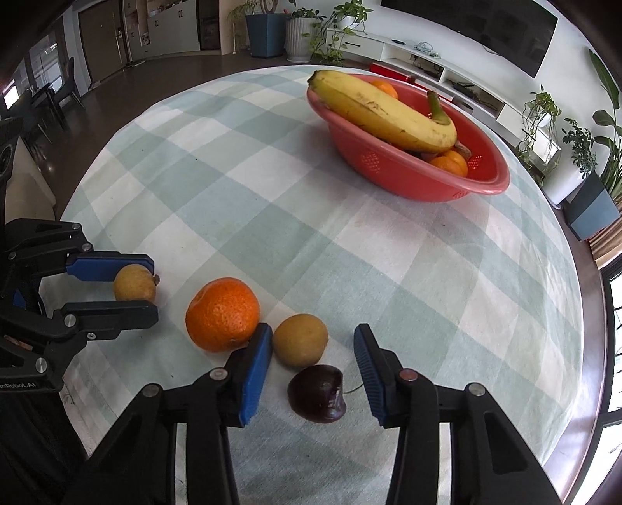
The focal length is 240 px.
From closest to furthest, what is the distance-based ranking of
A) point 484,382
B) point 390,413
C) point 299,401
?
point 390,413, point 299,401, point 484,382

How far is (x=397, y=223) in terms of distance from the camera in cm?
16.8

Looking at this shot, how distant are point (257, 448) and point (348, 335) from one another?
8.2cm

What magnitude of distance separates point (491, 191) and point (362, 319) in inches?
4.90

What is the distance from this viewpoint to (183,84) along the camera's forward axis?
1.391 m

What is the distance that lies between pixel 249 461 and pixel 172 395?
63mm

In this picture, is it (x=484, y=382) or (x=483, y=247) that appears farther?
(x=483, y=247)

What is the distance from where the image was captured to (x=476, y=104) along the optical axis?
1.118m

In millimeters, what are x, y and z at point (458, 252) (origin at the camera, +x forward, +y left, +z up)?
(162, -116, 13)

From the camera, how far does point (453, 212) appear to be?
0.600ft

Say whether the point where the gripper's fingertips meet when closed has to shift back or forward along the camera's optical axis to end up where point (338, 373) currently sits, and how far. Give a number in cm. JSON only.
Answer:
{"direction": "back", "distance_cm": 2.5}

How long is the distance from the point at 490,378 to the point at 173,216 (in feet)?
0.857

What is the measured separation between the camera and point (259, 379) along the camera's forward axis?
8.8cm

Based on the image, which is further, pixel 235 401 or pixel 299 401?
pixel 299 401

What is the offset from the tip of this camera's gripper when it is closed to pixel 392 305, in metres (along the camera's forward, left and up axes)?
(0.012, -0.049, 0.014)

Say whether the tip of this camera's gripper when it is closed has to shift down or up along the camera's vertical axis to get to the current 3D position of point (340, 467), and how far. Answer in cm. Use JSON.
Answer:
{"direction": "down", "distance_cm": 6.9}

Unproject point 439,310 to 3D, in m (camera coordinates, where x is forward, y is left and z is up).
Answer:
(0.141, -0.085, -0.027)

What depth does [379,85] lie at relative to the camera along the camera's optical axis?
7.18 inches

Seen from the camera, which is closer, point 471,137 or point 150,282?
point 150,282

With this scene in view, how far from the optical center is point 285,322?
0.371 ft

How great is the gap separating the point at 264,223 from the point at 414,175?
0.106 m

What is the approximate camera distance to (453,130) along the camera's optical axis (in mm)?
164

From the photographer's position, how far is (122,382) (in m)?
0.097

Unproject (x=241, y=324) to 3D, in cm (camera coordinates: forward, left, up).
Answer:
(10.4, 3.2, -2.5)

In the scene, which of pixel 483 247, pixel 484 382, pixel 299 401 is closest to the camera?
pixel 299 401

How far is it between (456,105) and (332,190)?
2010 millimetres

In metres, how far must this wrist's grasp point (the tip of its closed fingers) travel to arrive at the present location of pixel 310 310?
0.015
